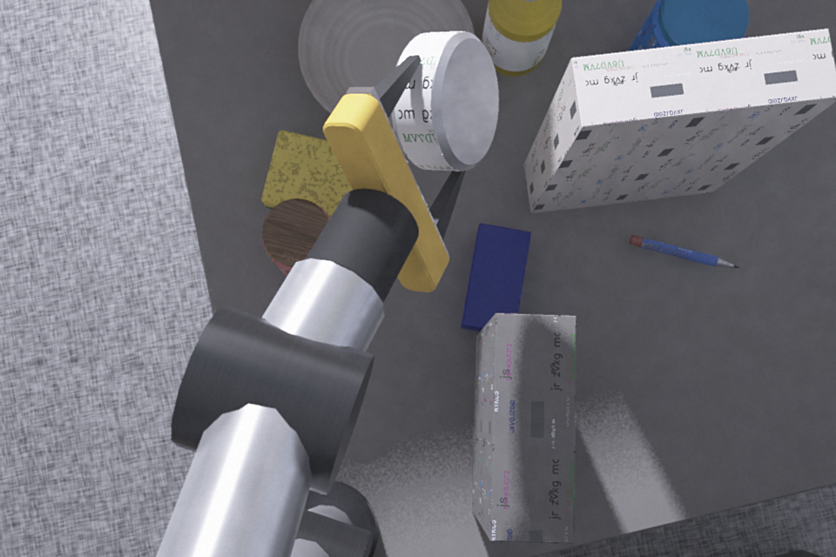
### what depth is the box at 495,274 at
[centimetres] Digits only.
90.8

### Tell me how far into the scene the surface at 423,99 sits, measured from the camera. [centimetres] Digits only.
56.3

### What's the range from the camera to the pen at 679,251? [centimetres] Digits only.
93.7

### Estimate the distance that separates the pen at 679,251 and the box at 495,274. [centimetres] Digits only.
18.5

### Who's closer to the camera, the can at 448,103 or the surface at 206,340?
surface at 206,340

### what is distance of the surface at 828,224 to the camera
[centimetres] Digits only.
95.1

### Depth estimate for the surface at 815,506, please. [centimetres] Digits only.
160.8

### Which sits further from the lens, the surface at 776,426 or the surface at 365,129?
surface at 776,426

